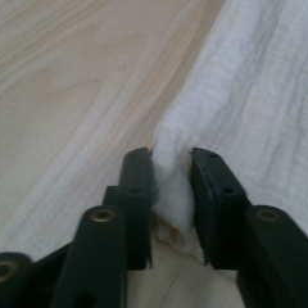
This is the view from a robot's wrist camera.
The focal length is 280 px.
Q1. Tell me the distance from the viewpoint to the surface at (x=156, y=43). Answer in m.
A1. roughly 0.151 m

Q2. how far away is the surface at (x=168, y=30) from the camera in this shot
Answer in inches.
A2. roughly 6.2 in

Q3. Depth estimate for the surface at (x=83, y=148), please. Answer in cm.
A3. roughly 11.4 cm

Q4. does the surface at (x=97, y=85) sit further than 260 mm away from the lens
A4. no

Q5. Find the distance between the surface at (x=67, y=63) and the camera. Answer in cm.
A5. roughly 13.0 cm

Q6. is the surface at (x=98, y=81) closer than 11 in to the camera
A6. yes

